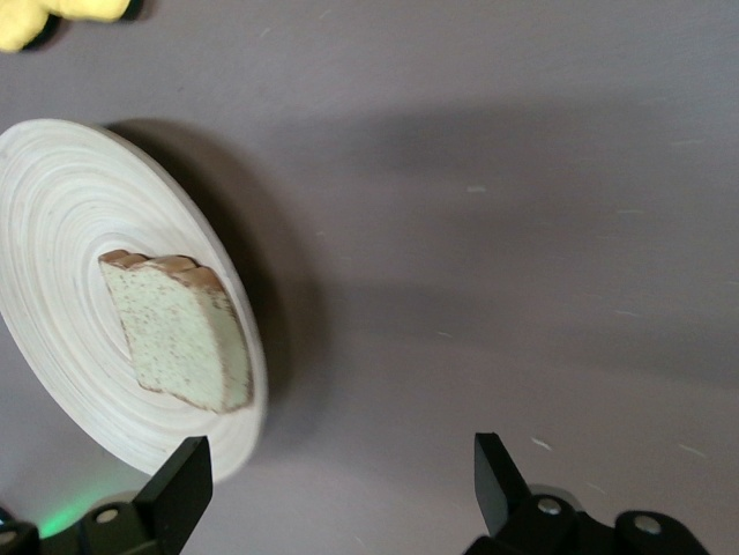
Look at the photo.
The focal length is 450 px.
Taken left-right from the claw, the round light-wood plate located at column 83, row 195 is located 19.9 centimeters to the left.
The forward offset of the round light-wood plate located at column 83, row 195 from the gripper's fingertips along the gripper's axis is 17.5 centimeters.
On the wrist cam picture, the round light-wood plate located at column 83, row 195 is away from where the fingers aim, vertically, by 10.1 centimeters up.
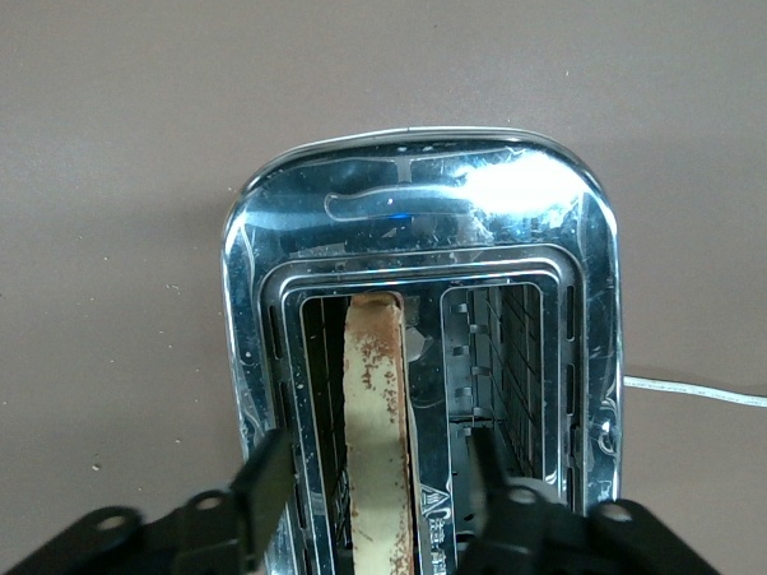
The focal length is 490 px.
Taken left-right from the claw, the toaster located at column 486, row 225 is located 3.8 centimeters to the right.
The forward offset of the toaster located at column 486, row 225 from the gripper's fingertips along the gripper's axis is 1.9 centimeters.
On the wrist cam picture, the toaster located at column 486, row 225 is away from where the fingers aim, vertically, by 7.4 centimeters up.
